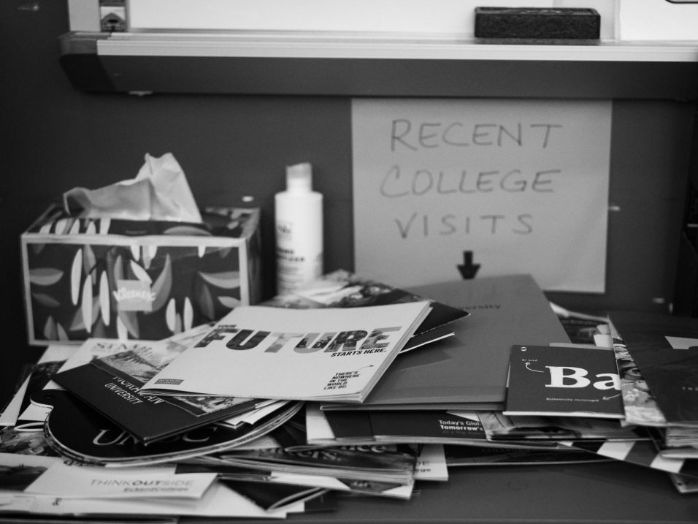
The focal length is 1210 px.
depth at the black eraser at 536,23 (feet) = 3.9
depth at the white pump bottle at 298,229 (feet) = 4.1
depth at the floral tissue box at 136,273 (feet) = 3.9
